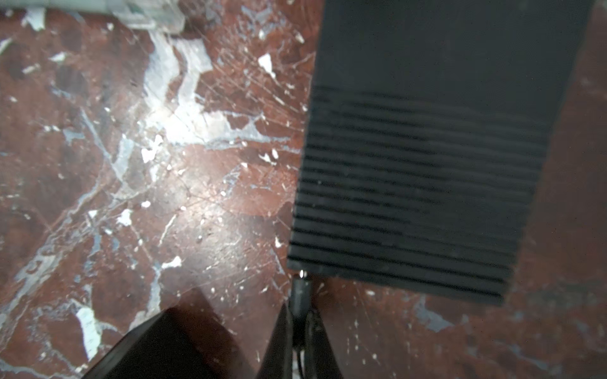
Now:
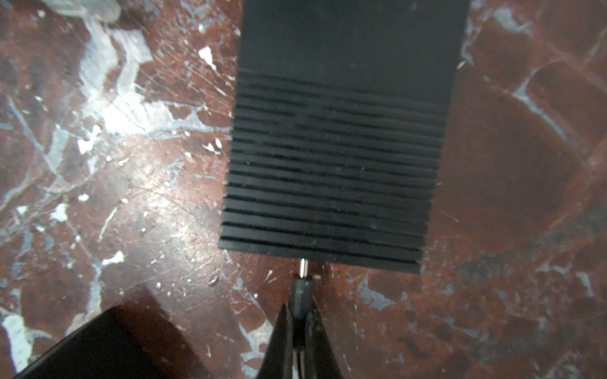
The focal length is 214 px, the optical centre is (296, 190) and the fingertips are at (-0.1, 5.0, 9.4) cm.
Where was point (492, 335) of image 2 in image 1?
[565, 368]
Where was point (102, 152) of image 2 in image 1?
[163, 161]
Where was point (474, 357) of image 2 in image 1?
out of view
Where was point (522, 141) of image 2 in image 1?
out of view
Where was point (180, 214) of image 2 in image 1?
[234, 223]
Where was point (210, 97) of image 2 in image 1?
[268, 107]
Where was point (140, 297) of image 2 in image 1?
[195, 300]
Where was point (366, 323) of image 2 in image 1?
[421, 344]
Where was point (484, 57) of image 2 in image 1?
[587, 57]
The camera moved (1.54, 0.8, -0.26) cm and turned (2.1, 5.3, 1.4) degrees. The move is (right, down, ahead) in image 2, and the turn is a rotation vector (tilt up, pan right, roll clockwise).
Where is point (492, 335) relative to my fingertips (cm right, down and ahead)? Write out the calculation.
Same point in image 1: (565, 368)
Lens distortion: small
With the camera's turn undone = (565, 368) rotated by (-2.1, -5.3, -1.4) degrees = (530, 356)
Parallax in x = 530 - 492 = 38 px
Pixels from centre = 530 - 296 = 234 px
Depth = (focal length * move right - pixels from centre * move ahead) / parallax = (214 * 1.54 - 234 * (-0.26)) / 38 = (329.56 - (-60.84)) / 38 = 390.4 / 38 = 10.3 cm
Right of the camera ≈ 9.5 cm
Down from the camera ≈ 6.5 cm
From the fingertips = (right, down, depth) - fingertips = (9.5, 6.5, 10.3) - (-0.1, 5.0, 9.4) = (9.6, 1.5, 0.9) cm
Between the fingers? no
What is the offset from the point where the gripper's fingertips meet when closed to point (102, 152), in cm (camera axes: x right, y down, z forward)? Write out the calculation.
Same point in image 1: (163, 161)
Lens distortion: small
With the camera's turn undone = (163, 161) rotated by (-2.1, -5.3, -1.4) degrees = (134, 171)
Parallax in x = 134 - 102 = 32 px
Pixels from centre = 134 - 296 = -162 px
Depth = (focal length * move right - pixels from centre * move ahead) / parallax = (214 * 1.54 - (-162) * (-0.26)) / 32 = (329.56 - 42.12) / 32 = 287.44 / 32 = 9.0 cm
Right of the camera = (x - centre x) * depth / focal length = (102 - 296) * 9.0 / 214 = -8.2 cm
Down from the camera = (y - centre y) * depth / focal length = (152 - 190) * 9.0 / 214 = -1.6 cm
From the fingertips = (right, down, depth) - fingertips = (-8.2, -1.6, 9.0) - (-0.1, 5.0, 9.4) = (-8.1, -6.6, -0.4) cm
Between the fingers? no
